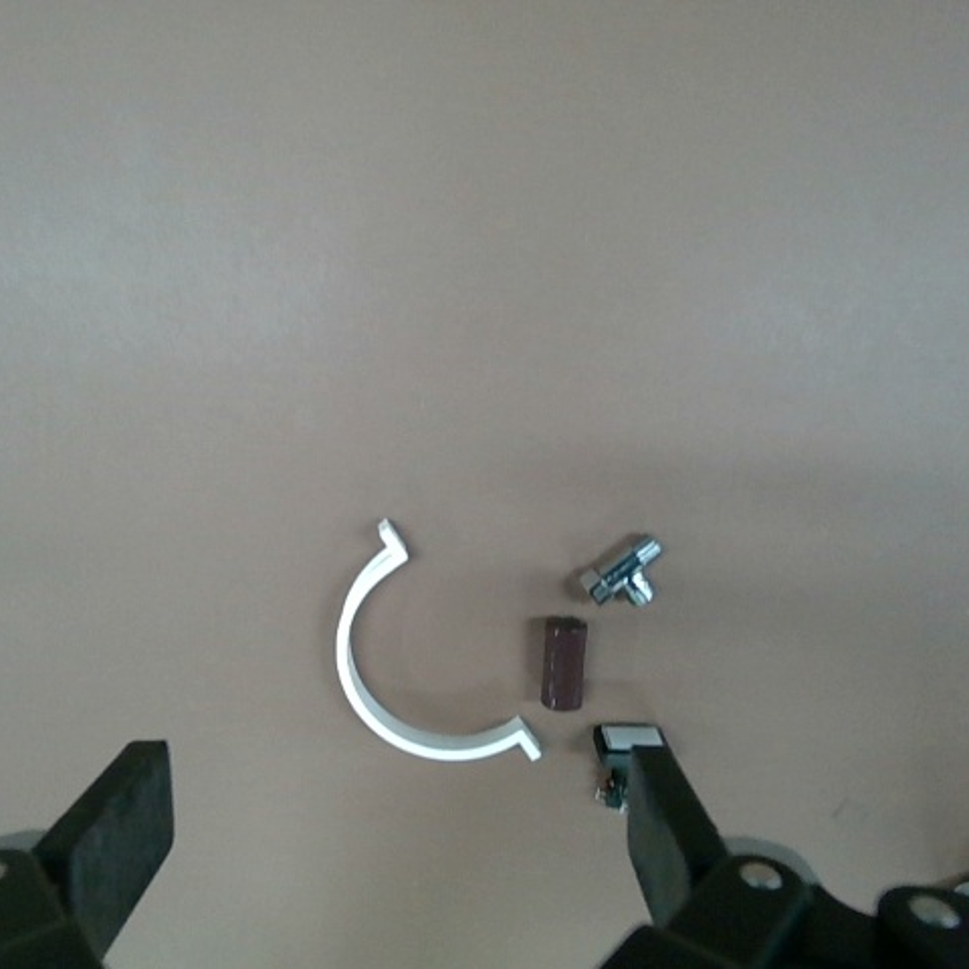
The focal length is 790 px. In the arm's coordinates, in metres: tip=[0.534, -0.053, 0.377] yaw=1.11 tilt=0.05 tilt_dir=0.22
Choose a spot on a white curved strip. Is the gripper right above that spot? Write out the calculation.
White curved strip: at (431, 745)
Where the gripper would land: (415, 512)
Offset right in the picture ≈ 0.006 m
Offset up in the picture ≈ -0.167 m
Picture right, in the arm's axes = (cos(yaw), sin(yaw)) = (cos(1.11), sin(1.11)) = (0.445, 0.896)
Picture up, in the arm's axes = (-sin(yaw), cos(yaw)) = (-0.896, 0.445)
Move = offset right * picture right + offset up * picture up = 0.006 * (0.445, 0.896) + (-0.167) * (-0.896, 0.445) = (0.152, -0.069) m
Target = tip + move = (0.534, -0.053) + (0.152, -0.069) = (0.686, -0.122) m
Length of the move = sqrt(0.152^2 + (-0.069)^2) = 0.167 m
Lined up (within 0.02 m)? 0.167 >= 0.02, so no
